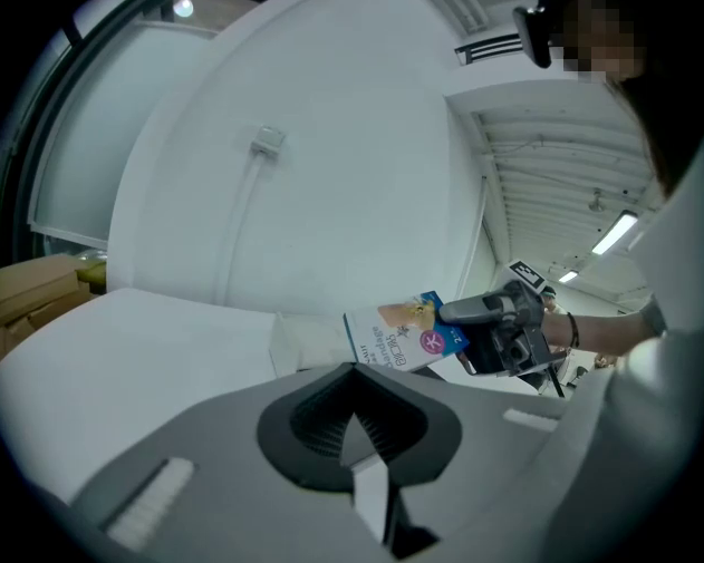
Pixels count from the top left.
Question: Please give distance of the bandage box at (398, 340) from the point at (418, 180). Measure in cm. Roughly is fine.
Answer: ~97 cm

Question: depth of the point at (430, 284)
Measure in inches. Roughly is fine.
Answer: 47 in or so.

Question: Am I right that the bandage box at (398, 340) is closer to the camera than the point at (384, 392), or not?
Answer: no

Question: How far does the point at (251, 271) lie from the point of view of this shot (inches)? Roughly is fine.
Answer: Roughly 19 in from the viewpoint.

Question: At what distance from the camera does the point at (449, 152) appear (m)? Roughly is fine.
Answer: 0.96 m from the camera.

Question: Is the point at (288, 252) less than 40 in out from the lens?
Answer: yes

